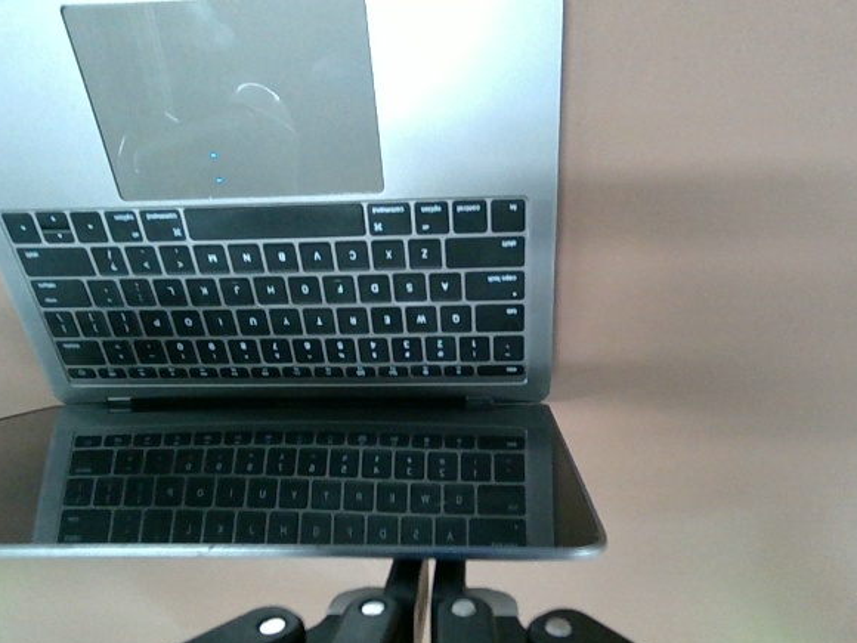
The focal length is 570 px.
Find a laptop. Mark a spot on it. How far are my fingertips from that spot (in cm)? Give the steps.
Where the fingertips would meet: pixel (434, 565), depth ≈ 16.4 cm
Laptop: pixel (277, 225), depth ≈ 29.1 cm
Forward = object depth − fingertip depth = 29.1 − 16.4 = 12.7 cm
Right of the fingertips ≈ -8.9 cm
Down from the fingertips ≈ -12.7 cm
Straight-line distance = √(forward² + right² + down²) = √(12.7² + (-8.9)² + (-12.7)²) = 20.0 cm
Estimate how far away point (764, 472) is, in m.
0.360
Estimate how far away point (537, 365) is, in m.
0.325
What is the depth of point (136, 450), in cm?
25.8
